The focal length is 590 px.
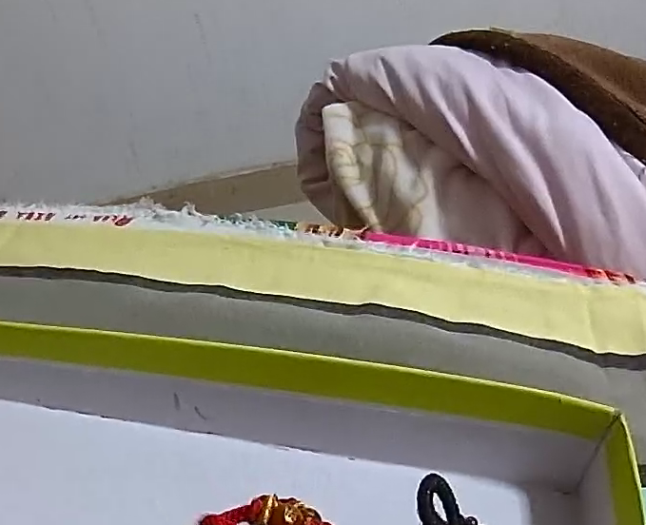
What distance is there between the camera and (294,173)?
50.08 inches

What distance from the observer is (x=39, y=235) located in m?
0.26

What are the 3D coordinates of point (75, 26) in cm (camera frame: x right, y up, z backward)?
(-42.8, 46.5, -96.4)

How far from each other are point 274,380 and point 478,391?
0.172 feet

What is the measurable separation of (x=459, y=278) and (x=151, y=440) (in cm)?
12.9

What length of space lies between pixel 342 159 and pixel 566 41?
0.789 ft

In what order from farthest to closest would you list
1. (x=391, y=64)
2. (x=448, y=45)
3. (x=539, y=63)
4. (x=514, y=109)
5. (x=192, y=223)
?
(x=448, y=45) → (x=391, y=64) → (x=539, y=63) → (x=514, y=109) → (x=192, y=223)

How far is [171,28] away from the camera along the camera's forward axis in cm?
103.4

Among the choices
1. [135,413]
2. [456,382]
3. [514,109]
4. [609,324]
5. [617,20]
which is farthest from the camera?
[617,20]

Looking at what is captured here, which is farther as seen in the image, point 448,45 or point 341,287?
point 448,45

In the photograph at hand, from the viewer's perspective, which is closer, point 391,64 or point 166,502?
point 166,502

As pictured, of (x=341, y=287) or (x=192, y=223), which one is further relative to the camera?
(x=192, y=223)

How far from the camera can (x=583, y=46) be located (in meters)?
0.48

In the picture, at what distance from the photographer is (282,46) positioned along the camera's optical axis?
3.697ft

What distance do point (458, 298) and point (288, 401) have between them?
90mm

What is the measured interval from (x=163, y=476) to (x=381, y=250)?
0.13 meters

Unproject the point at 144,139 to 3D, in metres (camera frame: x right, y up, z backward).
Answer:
(-0.348, 0.260, -1.133)

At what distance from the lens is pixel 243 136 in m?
1.21

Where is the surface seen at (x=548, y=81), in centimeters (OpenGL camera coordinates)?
(18.5, 15.5, -44.2)

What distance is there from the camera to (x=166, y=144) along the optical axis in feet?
3.79

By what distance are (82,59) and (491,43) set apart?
800 millimetres

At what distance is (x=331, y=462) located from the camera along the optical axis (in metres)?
0.15

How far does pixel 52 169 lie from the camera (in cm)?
109.4
